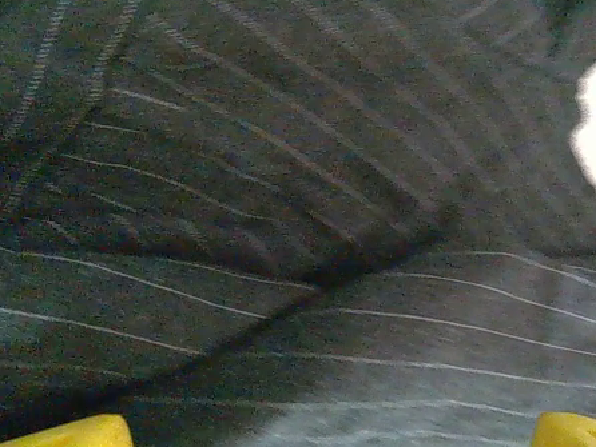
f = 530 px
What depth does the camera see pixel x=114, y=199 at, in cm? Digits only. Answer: 12.5
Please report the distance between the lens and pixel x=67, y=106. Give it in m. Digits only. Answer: 0.123
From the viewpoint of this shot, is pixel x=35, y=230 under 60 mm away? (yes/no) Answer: no
